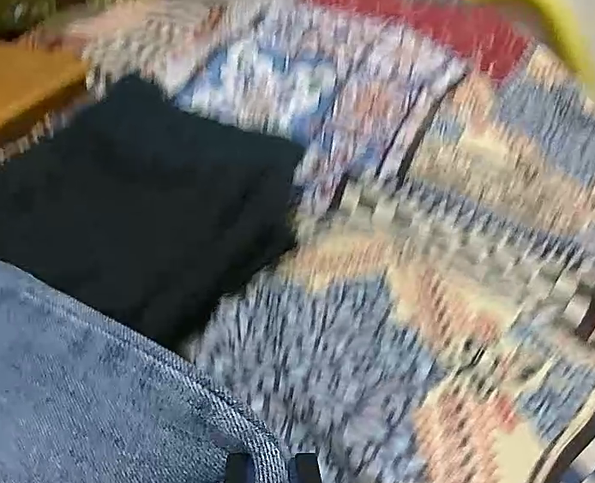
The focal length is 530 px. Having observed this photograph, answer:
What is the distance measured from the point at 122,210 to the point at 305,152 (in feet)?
0.55

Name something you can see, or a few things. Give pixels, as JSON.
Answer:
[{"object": "patterned bedspread", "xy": [579, 323]}]

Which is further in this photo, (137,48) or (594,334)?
(137,48)

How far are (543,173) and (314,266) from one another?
22.1 centimetres

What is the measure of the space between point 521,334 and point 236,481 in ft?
0.55

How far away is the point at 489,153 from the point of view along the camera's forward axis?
14.83 inches

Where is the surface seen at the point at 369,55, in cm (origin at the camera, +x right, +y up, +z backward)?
(6.4, 16.5, -44.3)

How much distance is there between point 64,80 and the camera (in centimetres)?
58.1

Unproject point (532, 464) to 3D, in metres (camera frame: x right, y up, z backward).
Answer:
(0.096, -0.084, -0.182)

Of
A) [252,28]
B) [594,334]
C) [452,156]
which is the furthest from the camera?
[252,28]

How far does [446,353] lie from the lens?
0.21 meters

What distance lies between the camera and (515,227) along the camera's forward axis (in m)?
0.34

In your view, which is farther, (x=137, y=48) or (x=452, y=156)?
(x=137, y=48)

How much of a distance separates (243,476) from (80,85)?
619 millimetres

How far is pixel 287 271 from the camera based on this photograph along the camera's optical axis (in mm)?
261

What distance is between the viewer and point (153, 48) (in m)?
0.75

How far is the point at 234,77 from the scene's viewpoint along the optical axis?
0.47 meters

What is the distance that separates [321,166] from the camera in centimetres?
41.4
